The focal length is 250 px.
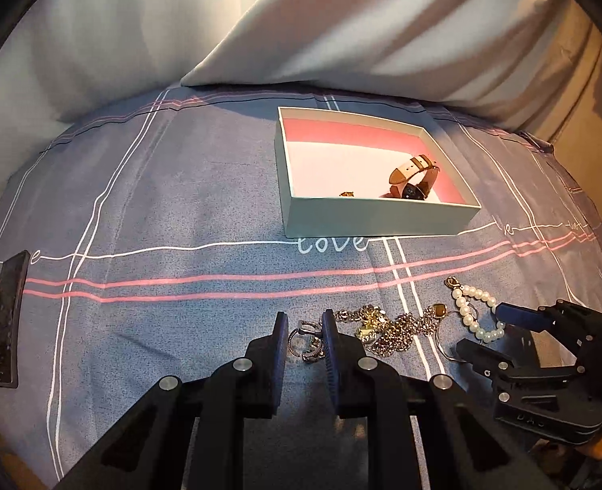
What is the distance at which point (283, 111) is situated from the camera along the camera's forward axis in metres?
0.25

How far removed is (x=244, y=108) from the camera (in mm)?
336

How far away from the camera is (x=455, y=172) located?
240mm

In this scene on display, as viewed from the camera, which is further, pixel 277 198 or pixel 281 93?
pixel 281 93

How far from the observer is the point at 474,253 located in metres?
0.23

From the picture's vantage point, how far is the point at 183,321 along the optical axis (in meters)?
0.15

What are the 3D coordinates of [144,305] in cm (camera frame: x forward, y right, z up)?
(15.6, -12.0, -4.4)

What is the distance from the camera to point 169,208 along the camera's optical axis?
214 millimetres

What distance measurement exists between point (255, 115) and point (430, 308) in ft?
1.09

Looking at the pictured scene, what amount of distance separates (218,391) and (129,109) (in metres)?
0.52

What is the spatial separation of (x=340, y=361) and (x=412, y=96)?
0.52m

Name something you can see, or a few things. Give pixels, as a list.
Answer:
- small silvery ring (306, 340)

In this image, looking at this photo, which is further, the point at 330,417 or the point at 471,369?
the point at 471,369

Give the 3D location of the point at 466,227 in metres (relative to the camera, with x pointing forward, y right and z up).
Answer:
(0.249, 0.199, 0.023)

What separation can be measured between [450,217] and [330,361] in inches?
7.98

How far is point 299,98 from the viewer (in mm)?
368

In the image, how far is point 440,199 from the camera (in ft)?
0.90

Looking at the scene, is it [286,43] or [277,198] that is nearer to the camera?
[277,198]
